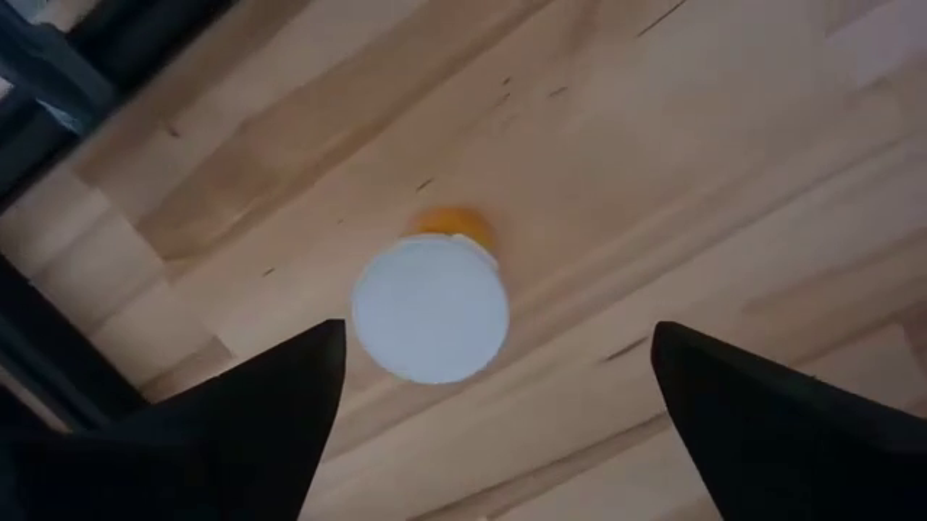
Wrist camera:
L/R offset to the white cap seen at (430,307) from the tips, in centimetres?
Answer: 2.0 cm to the left
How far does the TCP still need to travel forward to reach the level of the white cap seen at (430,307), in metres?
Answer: approximately 0.020 m
